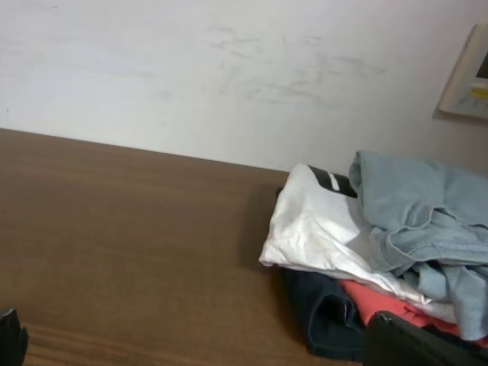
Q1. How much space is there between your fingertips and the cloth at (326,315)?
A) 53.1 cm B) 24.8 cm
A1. B

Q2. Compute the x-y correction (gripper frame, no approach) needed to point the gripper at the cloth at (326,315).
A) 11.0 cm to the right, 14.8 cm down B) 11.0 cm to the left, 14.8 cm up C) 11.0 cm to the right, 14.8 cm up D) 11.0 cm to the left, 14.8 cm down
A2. A

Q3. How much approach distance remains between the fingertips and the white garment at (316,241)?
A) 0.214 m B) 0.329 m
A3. A

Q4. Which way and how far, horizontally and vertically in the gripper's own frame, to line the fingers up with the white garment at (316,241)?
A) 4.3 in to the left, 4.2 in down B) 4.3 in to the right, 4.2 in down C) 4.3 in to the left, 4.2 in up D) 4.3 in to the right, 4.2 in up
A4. B

